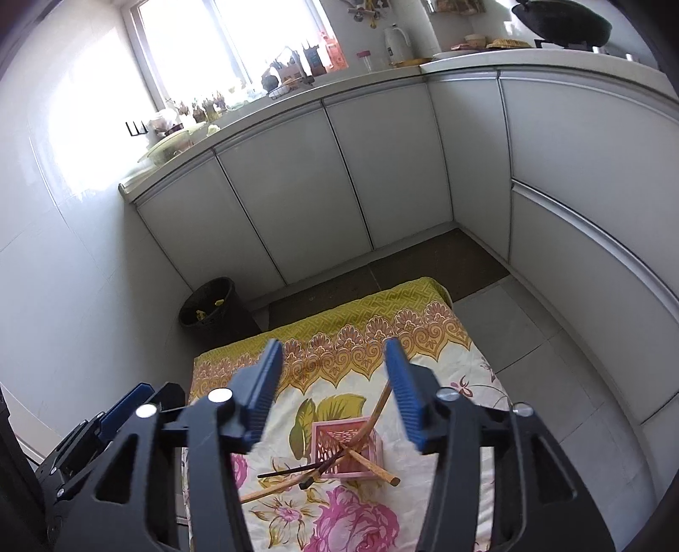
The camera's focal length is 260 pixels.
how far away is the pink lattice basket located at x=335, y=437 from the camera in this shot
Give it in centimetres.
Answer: I'd estimate 30.0cm.
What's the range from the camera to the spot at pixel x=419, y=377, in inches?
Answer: 3.5in.
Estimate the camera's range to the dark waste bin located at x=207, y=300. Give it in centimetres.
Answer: Roughly 97.7cm.
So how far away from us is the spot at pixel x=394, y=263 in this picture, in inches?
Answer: Somewhere near 44.9in.
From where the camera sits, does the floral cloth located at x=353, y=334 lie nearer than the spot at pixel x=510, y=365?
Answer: yes
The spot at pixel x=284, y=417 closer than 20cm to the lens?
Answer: no
